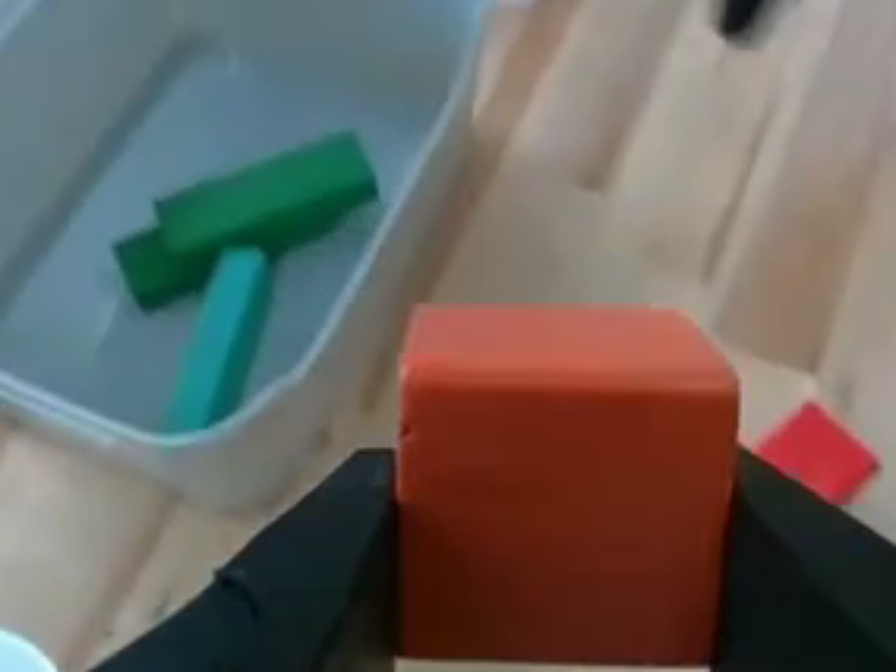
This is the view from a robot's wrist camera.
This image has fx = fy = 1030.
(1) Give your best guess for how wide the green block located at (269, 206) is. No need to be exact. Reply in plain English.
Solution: I'd estimate 0.03m.
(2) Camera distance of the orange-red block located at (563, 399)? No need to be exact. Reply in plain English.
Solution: Around 0.09m.
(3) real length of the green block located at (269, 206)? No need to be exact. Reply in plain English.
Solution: 0.07m or so.
